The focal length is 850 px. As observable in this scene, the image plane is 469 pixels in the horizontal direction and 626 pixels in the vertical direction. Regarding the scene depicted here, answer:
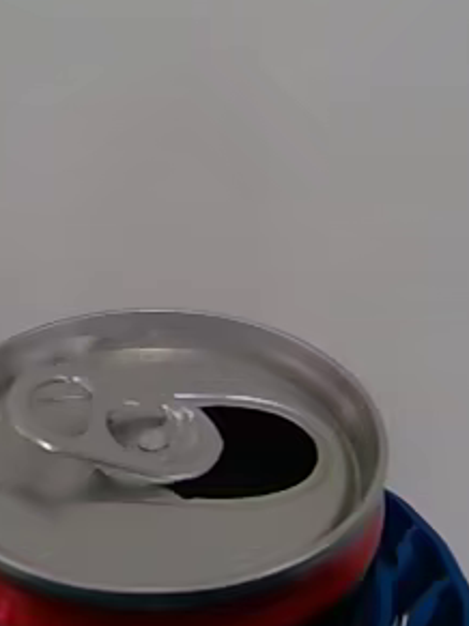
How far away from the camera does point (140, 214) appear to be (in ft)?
0.683

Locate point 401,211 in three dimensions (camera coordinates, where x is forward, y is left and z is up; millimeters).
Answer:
(213, -41, 25)

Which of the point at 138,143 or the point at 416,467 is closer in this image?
the point at 138,143

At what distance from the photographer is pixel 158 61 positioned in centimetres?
19.1

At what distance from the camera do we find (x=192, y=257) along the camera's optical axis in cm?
21.5

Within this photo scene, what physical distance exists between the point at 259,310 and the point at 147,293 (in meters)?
0.029

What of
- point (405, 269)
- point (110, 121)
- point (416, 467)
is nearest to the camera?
point (110, 121)

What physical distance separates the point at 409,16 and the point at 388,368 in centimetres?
9.3

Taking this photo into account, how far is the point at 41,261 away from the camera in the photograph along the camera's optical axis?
0.212 meters

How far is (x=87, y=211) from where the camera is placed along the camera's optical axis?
20.7cm

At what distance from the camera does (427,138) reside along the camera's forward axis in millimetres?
205

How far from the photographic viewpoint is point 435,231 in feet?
0.709

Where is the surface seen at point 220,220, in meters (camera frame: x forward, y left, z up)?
(0.211, 0.004, 0.023)

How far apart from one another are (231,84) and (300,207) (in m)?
0.035

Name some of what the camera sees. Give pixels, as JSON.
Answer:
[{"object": "can", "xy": [151, 525]}]

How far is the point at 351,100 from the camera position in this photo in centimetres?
19.9

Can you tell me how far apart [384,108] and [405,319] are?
0.057m

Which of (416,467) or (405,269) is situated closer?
(405,269)
